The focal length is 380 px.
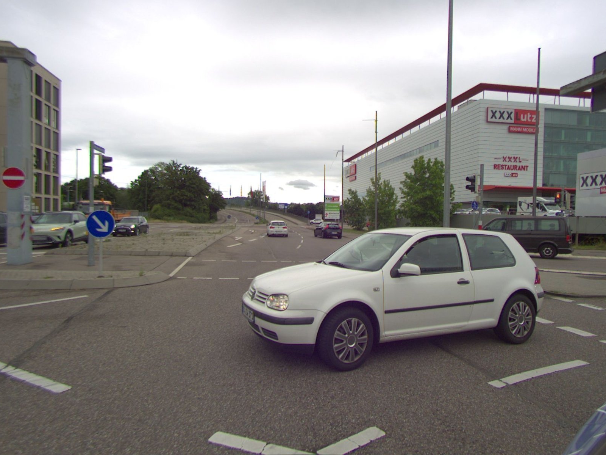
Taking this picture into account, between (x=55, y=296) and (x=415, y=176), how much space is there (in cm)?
3416

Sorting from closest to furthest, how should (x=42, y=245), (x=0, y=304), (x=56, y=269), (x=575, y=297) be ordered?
(x=0, y=304)
(x=575, y=297)
(x=56, y=269)
(x=42, y=245)

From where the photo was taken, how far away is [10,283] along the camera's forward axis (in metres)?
7.49

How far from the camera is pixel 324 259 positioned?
17.5 feet

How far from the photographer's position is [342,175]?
169ft

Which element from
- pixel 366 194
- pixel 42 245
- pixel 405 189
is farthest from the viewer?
pixel 366 194

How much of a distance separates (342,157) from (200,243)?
35201 millimetres

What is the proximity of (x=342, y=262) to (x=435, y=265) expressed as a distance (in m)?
1.14

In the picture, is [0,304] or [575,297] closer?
[0,304]

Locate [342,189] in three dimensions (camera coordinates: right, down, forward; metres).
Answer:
(5.49, -5.03, 51.54)

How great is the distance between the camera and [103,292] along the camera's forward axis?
748 centimetres

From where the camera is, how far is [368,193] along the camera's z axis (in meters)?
50.5

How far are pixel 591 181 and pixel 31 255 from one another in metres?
31.0

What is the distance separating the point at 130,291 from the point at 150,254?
7.21 m

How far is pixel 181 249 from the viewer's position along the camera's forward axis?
15.1m

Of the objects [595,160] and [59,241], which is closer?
[59,241]

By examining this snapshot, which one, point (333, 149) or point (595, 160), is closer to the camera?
point (595, 160)

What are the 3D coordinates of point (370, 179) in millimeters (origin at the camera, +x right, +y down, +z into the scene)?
(9059, -6107, 50029)

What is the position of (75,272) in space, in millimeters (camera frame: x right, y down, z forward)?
(-5151, 973, 8580)

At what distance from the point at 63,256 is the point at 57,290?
21.8ft

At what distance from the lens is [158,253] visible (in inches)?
568

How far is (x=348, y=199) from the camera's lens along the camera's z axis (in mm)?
61369

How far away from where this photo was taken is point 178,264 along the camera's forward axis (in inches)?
464
